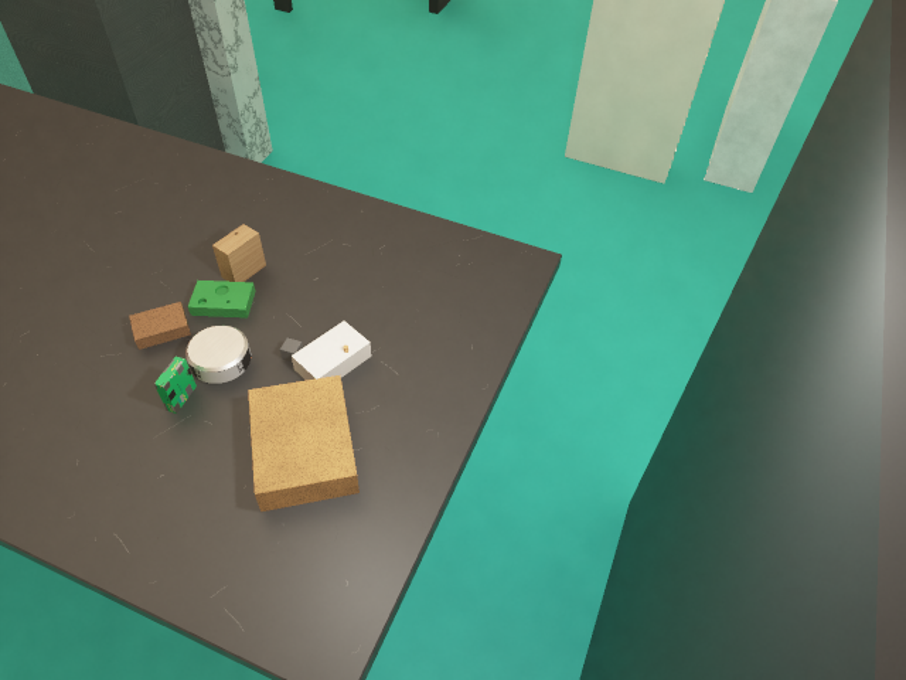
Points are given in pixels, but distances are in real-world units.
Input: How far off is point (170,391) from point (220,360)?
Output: 7.9 centimeters
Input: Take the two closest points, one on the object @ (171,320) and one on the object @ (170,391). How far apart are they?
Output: 8.7 centimeters
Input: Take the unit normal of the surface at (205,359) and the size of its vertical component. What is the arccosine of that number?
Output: 1°
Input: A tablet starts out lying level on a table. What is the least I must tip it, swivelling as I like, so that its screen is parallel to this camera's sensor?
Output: 40°
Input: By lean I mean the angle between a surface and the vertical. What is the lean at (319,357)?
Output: 90°
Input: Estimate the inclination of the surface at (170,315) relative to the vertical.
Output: 90°
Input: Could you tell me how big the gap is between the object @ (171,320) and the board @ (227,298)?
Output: 0.7 centimeters
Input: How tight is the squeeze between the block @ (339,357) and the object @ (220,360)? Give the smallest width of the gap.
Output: 6.4 centimeters
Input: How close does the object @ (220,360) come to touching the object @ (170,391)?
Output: 0.9 centimeters
